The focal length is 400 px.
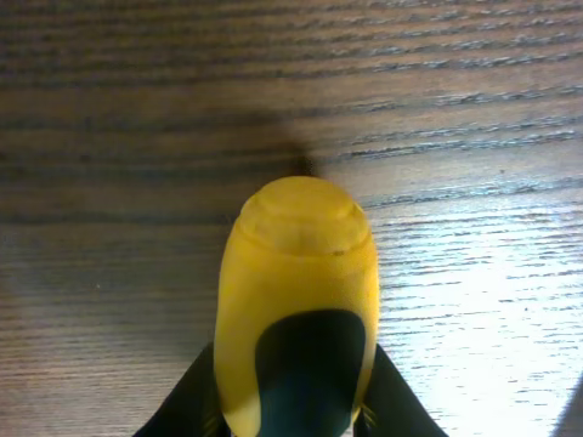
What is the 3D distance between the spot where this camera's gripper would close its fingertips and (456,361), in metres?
0.042

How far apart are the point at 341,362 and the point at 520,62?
0.065m

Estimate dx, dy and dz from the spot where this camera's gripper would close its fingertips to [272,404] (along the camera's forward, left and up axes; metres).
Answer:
(-0.024, 0.003, 0.001)

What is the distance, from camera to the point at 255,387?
0.071 metres

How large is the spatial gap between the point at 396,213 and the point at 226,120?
0.040 m

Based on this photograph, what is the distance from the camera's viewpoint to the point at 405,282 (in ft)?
0.297

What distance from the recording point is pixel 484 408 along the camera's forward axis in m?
0.104

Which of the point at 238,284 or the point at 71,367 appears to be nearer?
the point at 238,284

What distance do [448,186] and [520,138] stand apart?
0.054 feet

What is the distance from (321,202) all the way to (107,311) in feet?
0.200

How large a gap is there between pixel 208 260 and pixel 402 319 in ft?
0.158

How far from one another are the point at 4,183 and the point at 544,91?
112 millimetres

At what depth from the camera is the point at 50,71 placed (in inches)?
2.94

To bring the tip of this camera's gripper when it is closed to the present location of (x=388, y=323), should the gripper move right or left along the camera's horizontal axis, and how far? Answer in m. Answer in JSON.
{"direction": "right", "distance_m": 0.024}

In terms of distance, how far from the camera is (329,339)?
6.9 cm

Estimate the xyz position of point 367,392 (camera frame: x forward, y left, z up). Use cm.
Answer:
(7.0, -1.4, -3.1)

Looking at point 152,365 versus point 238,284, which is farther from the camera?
point 152,365

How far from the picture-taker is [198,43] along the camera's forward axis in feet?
0.238

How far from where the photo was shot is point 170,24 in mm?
71

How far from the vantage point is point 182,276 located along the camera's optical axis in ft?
0.298

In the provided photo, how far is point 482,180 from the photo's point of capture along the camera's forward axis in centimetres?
8.1

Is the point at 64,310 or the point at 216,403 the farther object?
the point at 64,310

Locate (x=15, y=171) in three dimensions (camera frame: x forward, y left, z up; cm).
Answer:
(8.2, 5.8, 1.0)

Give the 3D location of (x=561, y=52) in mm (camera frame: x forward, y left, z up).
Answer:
(72, -50, 31)
